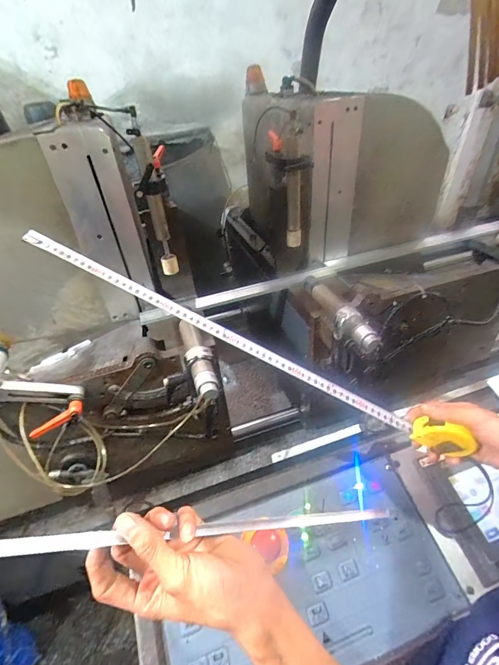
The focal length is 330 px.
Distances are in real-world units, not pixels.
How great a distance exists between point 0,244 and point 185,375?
48.2 cm

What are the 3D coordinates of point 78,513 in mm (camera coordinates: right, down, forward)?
(-488, 518, 938)

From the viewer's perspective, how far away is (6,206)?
25.27 inches

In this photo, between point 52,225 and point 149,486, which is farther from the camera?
point 149,486

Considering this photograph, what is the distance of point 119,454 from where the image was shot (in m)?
0.820

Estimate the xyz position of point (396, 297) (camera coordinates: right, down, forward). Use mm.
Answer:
(347, -84, 776)

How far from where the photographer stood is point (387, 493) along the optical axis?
474 mm

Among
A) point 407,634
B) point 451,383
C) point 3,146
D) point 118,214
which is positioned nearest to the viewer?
point 407,634

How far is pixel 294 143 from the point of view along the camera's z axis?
760 millimetres

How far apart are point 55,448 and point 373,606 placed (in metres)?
0.668

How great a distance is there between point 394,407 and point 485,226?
0.621 meters

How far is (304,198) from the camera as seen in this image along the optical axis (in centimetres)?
80.5

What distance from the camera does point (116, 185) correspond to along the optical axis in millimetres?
680

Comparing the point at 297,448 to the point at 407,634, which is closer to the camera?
the point at 407,634

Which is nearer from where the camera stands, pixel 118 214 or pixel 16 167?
pixel 16 167

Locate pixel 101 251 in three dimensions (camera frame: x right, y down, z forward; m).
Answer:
(-0.330, -0.182, 0.733)

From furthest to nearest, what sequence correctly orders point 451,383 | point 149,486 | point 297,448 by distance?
point 451,383
point 297,448
point 149,486

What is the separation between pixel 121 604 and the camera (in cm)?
25.9

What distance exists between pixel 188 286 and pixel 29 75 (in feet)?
5.485

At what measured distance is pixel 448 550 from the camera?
0.437 m

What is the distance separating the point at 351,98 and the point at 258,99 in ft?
1.248

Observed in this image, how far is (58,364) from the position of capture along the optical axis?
0.794 m

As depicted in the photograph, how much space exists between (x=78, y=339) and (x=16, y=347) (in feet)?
0.454
